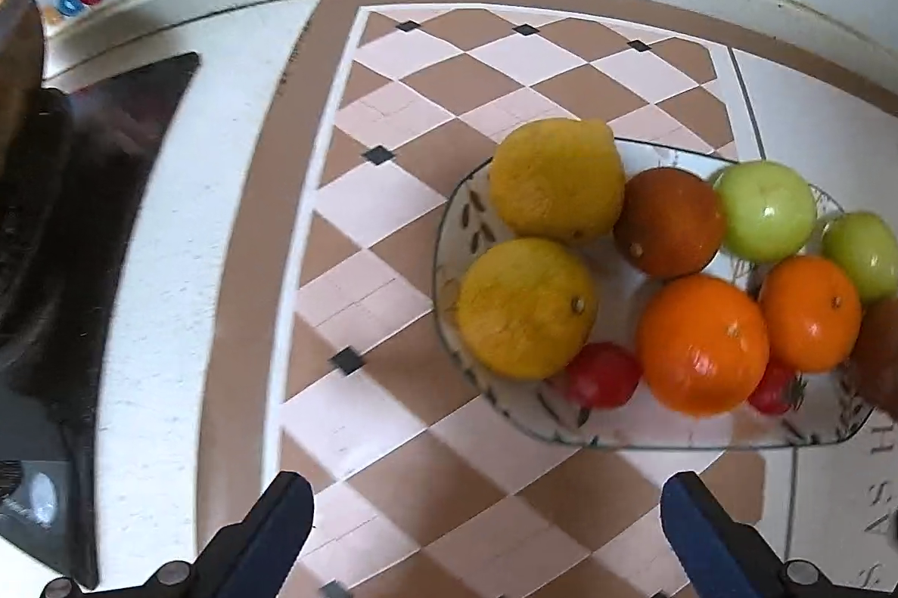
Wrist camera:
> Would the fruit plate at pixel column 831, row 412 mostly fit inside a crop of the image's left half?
no
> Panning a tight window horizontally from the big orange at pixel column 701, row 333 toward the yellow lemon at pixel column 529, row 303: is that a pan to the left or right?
left
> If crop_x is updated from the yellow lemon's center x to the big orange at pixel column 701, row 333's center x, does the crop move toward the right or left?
right
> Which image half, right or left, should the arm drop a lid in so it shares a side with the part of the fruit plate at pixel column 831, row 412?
right
